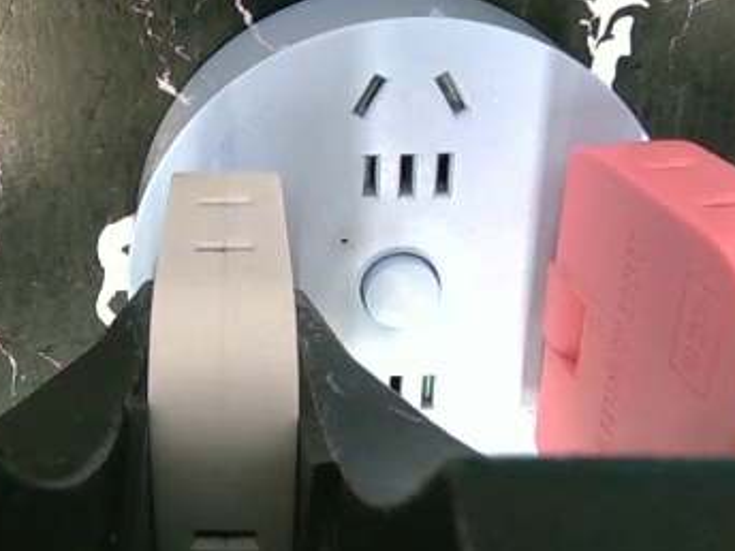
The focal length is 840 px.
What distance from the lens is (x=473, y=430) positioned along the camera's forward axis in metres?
0.17

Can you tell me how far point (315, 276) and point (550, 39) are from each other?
0.07 m

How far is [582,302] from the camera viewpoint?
0.14m

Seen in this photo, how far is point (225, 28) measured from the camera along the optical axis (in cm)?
15.7

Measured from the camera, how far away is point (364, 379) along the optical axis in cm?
10.2

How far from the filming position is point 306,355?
0.358ft

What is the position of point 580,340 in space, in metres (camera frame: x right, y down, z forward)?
(0.034, 0.010, 0.146)

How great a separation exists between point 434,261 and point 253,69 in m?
0.05

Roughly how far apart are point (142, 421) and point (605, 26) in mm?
127

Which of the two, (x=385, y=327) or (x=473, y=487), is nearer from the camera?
(x=473, y=487)

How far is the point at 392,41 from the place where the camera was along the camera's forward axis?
135 mm

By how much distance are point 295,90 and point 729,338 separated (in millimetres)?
72

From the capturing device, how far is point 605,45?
17.2 centimetres

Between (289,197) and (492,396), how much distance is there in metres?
0.06

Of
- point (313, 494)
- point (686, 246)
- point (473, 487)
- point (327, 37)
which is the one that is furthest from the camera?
point (327, 37)

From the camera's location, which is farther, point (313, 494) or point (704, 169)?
point (704, 169)

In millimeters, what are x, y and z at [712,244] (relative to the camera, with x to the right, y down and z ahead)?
(41, -4, 106)

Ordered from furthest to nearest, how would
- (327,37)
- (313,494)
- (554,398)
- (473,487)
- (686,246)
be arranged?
(554,398) → (327,37) → (686,246) → (313,494) → (473,487)

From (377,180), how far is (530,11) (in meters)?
0.05

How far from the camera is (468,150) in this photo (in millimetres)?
145

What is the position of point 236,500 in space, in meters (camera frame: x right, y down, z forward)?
(-0.015, 0.025, 0.095)

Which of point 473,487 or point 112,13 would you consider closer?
point 473,487

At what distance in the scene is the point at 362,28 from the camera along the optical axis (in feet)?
0.44
